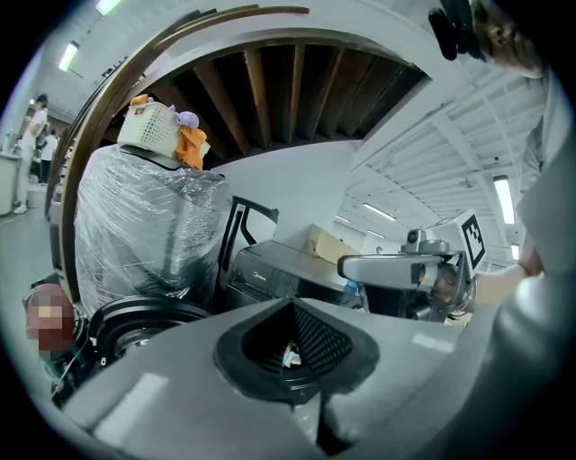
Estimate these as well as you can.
Could you estimate how far pixel (370, 201) is from the camera? Give it in meters. No need to be exact.
about 3.4 meters

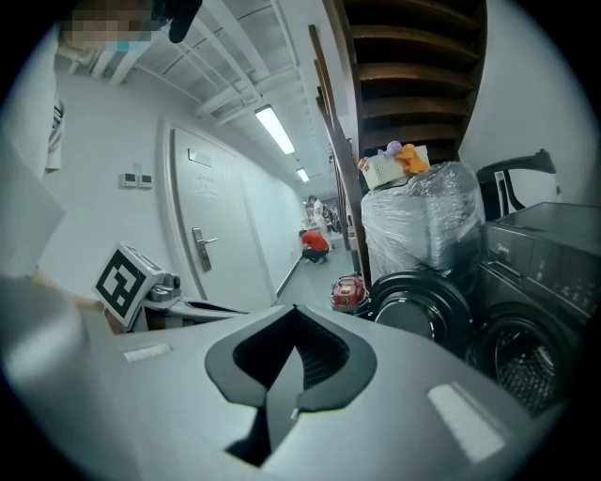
Could you estimate how far pixel (331, 299) is from the camera? Give it in meters. No need to be exact.
about 1.0 meters

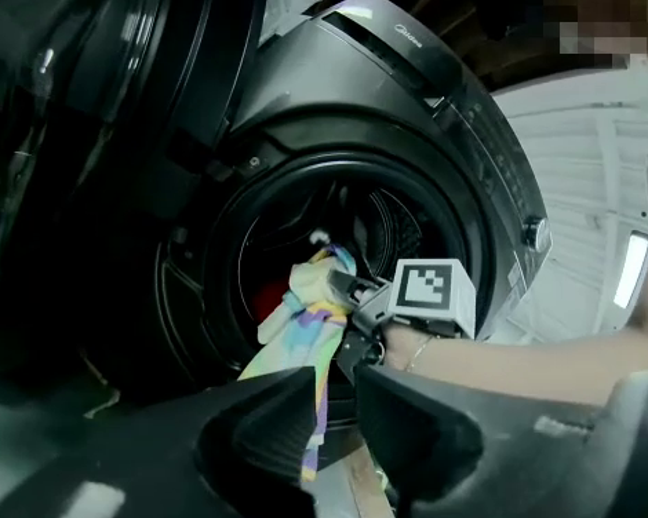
Could you estimate how far pixel (370, 351) is from the camera? Give it in meters. No need to be exact.
about 0.2 meters

